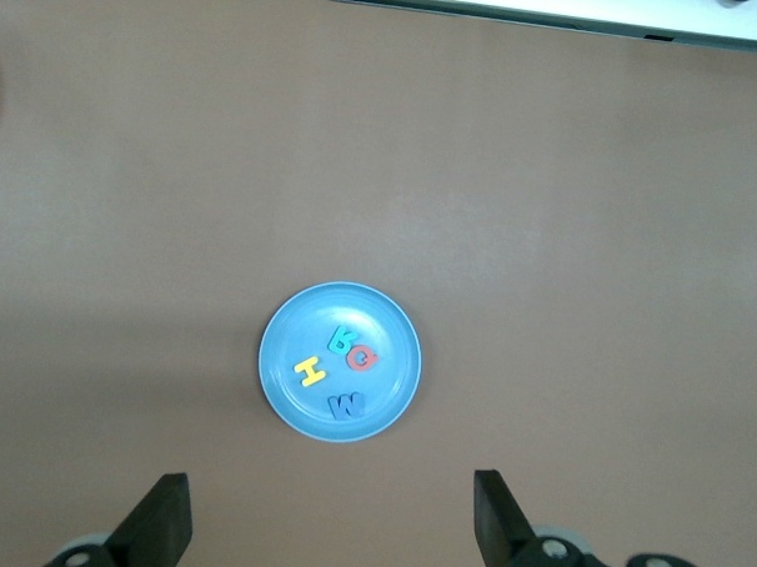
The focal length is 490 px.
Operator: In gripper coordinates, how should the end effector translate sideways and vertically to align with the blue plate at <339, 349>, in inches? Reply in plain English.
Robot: It's 1in left and 2in down in the gripper's frame.
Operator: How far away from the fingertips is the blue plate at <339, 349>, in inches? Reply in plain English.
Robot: Something like 17in.
